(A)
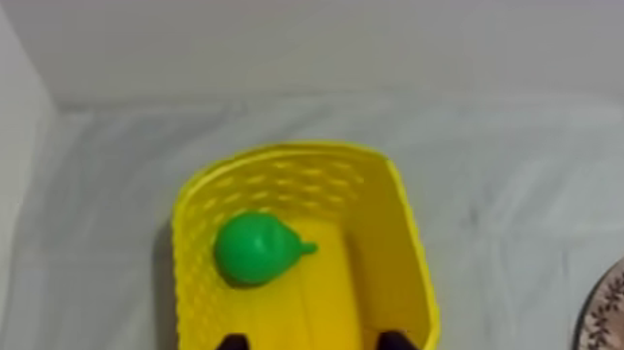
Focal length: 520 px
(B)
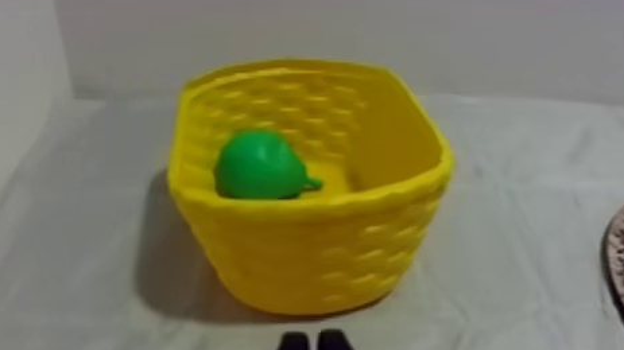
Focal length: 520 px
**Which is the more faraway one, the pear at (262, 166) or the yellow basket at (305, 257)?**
Looks like the pear.

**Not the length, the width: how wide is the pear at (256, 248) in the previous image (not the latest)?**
77 mm wide.

